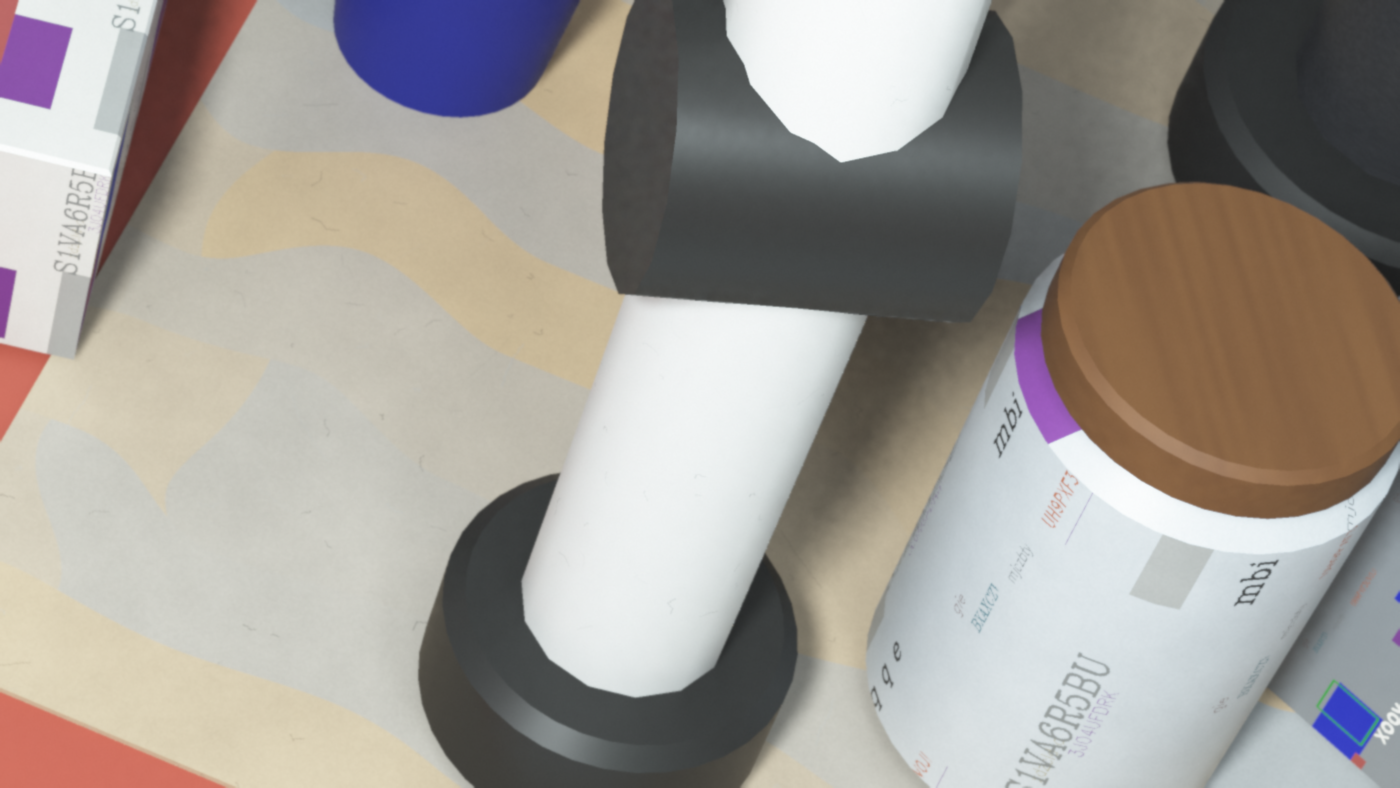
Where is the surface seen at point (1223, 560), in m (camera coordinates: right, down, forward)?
(0.100, 0.032, 0.806)

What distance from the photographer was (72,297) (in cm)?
89.3

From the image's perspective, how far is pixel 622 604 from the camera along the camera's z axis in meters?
0.825

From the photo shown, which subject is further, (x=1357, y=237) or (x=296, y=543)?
(x=1357, y=237)

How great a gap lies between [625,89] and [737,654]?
152 millimetres

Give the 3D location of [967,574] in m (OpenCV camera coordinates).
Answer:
(0.054, 0.036, 0.848)

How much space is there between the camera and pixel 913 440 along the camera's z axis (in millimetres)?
953

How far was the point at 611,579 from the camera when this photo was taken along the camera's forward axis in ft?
2.696

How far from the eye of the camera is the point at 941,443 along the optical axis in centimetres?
95.4

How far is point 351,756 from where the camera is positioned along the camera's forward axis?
0.866 metres

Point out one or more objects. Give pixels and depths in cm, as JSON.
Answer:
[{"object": "jar", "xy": [1143, 499], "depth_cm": 80.3}]

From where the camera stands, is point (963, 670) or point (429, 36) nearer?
point (963, 670)

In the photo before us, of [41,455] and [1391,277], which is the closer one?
[41,455]

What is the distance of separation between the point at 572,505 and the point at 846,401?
0.148 m

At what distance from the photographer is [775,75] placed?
71.6 centimetres

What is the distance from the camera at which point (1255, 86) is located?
3.274 ft

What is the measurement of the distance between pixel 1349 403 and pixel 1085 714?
8.9 cm
